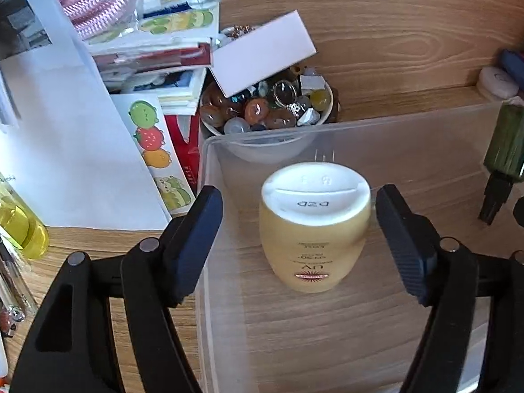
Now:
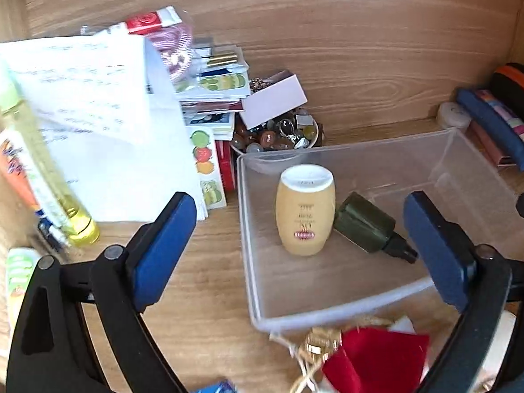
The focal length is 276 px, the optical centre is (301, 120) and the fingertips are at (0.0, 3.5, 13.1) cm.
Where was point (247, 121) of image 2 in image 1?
[223, 85]
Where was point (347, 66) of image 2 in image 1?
[370, 11]
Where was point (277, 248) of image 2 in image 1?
[267, 278]
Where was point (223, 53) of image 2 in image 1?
out of view
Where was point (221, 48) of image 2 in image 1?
out of view
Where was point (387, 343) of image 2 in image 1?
out of view
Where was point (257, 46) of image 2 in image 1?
out of view
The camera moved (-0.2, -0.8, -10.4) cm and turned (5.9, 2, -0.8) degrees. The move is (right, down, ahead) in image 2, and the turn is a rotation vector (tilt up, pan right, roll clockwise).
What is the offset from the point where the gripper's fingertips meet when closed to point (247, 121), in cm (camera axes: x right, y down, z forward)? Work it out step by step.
Same point in image 1: (223, 85)
Lens distortion: small
Corrected for the turn = (223, 85) rotated by (-5.9, -2, 0.8) degrees = (213, 112)
Shift in x = 213 - 247 = -34 px
Pixels from centre = 213 - 301 = -88 px
Depth = (focal length × move right - pixels from centre × move ahead) / shift = (276 × (-0.2) - (-88) × (-10.4)) / (-34) = (-55.2 - 915.2) / (-34) = -970.4 / (-34) = 28.5 cm
Right of the camera = (x - centre x) × depth / focal length = (247 - 301) × 28.5 / 276 = -5.6 cm
Down from the camera = (y - centre y) × depth / focal length = (121 - 120) × 28.5 / 276 = 0.1 cm
Offset = (right, down, depth) - fingertips = (-5.6, 0.1, 28.5) - (0.0, 3.5, 13.1) = (-5.6, -3.4, 15.4) cm
Between the fingers? no
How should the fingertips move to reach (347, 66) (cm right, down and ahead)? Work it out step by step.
Same point in image 1: (370, 11)
Lens distortion: too large to triangulate
Estimated depth ≈ 36.8 cm
Right of the camera ≈ 6.4 cm
Down from the camera ≈ -7.4 cm
Offset = (right, down, depth) - fingertips = (6.4, -7.4, 36.8) - (0.0, 3.5, 13.1) = (6.4, -10.9, 23.7) cm
Between the fingers? no
